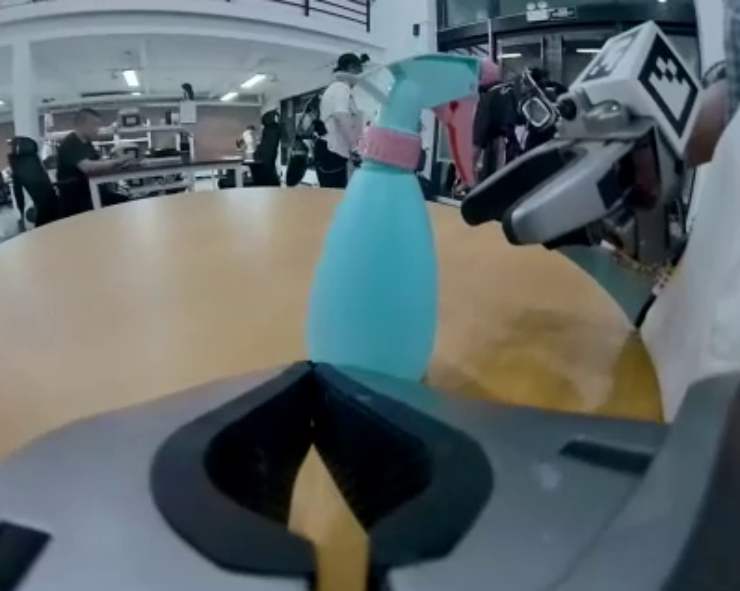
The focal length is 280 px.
the spot at pixel (534, 398) vs the pink collar at (393, 149) farther ... The spot at pixel (534, 398).
the spot at pixel (110, 216) depth value ... 0.41 metres.
depth at the spot at pixel (436, 144) ... 3.62 metres.
sensor-to-spot at pixel (326, 203) distance ... 0.64 metres.
